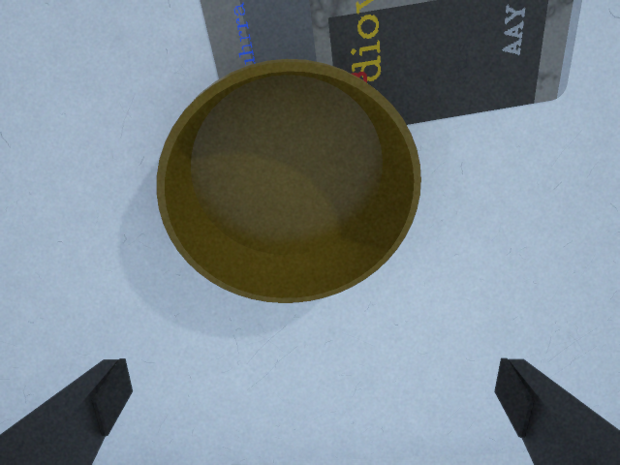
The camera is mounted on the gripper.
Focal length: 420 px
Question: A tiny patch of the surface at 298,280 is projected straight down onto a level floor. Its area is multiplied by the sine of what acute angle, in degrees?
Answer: 9

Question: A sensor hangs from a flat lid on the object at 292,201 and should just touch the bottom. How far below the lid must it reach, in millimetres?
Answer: 38

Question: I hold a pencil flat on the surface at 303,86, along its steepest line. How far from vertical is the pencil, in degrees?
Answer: 90

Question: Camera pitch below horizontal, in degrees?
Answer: 59

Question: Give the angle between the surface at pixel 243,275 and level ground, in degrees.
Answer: 82

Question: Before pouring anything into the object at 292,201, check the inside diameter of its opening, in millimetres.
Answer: 138

